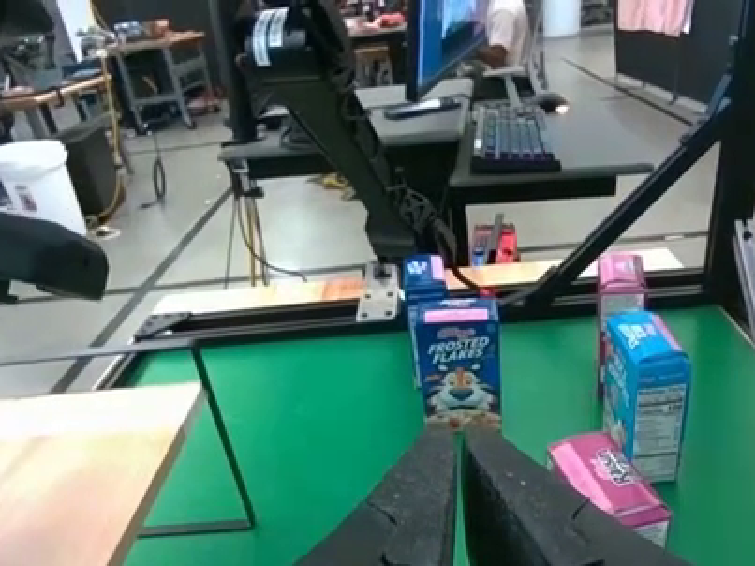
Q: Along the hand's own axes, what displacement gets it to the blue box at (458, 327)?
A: right by 36 millimetres / down by 110 millimetres / forward by 399 millimetres
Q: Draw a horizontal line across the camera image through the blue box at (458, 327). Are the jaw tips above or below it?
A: below
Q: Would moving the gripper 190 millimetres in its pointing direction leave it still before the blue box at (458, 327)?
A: yes
